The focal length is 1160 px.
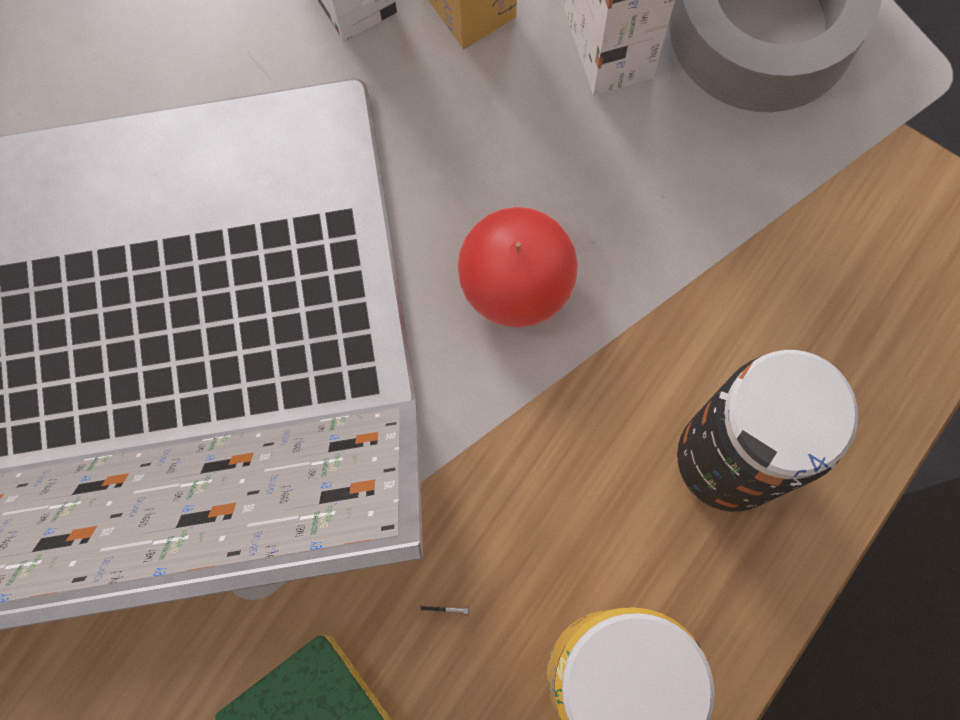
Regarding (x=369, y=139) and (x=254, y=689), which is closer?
(x=254, y=689)

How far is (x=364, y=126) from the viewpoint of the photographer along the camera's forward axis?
685mm

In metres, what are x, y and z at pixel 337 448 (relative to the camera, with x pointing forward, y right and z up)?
(0.590, -0.072, -0.045)

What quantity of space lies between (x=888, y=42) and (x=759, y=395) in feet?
1.023

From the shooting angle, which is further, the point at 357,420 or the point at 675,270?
the point at 675,270

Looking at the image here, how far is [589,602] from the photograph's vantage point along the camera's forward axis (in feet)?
2.080

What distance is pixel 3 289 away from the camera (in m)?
0.666

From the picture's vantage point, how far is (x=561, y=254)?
62.1 cm

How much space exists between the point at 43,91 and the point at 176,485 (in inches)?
11.24

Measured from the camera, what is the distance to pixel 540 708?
2.042 feet

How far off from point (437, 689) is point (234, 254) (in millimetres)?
269

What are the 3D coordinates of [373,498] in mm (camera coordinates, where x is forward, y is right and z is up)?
(521, -48, -62)

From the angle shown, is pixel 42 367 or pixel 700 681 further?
pixel 42 367

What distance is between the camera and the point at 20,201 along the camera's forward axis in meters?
0.679

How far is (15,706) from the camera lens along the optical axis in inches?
24.73

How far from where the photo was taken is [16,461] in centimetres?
64.5

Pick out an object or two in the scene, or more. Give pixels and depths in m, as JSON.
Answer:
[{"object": "laptop", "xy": [200, 356], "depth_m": 0.655}, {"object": "jar", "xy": [768, 431], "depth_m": 0.503}]

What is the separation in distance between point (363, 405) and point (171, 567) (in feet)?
0.611
